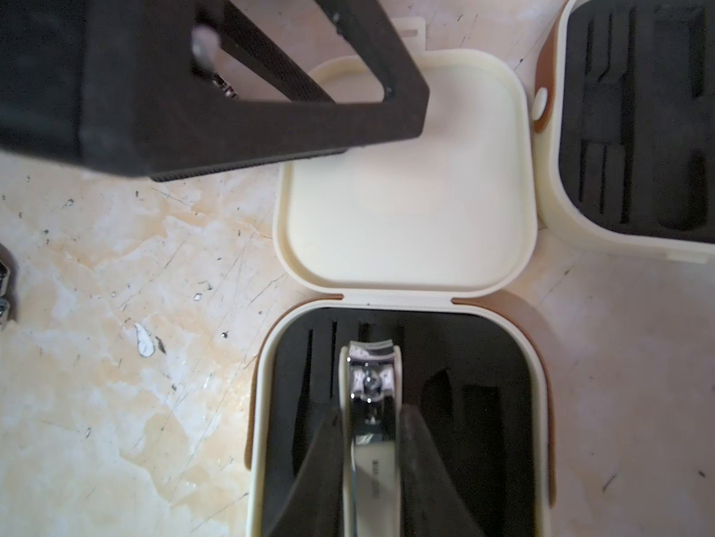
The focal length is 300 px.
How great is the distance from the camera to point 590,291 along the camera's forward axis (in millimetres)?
124

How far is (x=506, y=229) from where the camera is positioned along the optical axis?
13.1cm

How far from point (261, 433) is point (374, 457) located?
0.192 ft

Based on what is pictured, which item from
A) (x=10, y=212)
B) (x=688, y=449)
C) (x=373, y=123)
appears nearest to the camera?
(x=373, y=123)

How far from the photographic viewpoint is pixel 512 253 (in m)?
0.130

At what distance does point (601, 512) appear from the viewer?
11.4 centimetres

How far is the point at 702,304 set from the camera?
0.118 m

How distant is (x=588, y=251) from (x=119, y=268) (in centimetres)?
22.3

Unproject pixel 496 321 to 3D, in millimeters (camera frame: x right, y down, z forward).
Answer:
(58, 20, 123)

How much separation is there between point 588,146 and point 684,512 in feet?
0.445

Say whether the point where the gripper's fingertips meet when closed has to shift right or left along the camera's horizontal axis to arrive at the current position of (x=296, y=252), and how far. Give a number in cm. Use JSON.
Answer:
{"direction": "left", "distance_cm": 3.2}

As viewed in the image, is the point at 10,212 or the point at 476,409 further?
the point at 10,212

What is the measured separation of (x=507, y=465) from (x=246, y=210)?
155 mm

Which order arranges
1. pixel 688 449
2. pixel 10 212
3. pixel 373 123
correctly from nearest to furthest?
pixel 373 123
pixel 688 449
pixel 10 212

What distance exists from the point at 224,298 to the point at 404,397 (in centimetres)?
9.3

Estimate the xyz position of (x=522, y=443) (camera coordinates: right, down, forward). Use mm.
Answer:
(65, 64, 117)

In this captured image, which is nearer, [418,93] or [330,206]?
[418,93]

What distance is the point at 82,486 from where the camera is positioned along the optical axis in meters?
0.144

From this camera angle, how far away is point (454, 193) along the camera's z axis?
13.5cm

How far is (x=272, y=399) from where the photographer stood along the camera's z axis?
0.421ft

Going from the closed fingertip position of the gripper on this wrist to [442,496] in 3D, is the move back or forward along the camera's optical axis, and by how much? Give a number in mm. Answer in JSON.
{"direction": "back", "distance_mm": 32}

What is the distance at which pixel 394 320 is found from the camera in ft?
0.416

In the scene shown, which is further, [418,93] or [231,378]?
[231,378]

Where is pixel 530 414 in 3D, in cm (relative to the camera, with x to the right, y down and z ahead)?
(7.0, 5.4, 11.9)

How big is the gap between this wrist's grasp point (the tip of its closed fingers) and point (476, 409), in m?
0.051

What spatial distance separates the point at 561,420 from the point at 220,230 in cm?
17.2

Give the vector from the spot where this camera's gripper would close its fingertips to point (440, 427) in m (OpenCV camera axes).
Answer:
(0.030, 0.010, 0.026)
